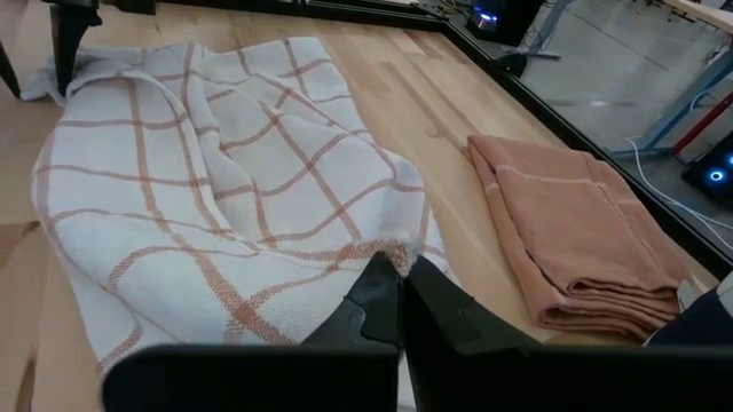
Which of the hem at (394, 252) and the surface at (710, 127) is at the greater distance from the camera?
the surface at (710, 127)

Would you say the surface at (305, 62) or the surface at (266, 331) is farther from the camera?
the surface at (305, 62)

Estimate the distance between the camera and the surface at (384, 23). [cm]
67.0 centimetres

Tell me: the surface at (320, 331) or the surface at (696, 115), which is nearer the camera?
the surface at (320, 331)

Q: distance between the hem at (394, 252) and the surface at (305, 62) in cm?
37.8 centimetres

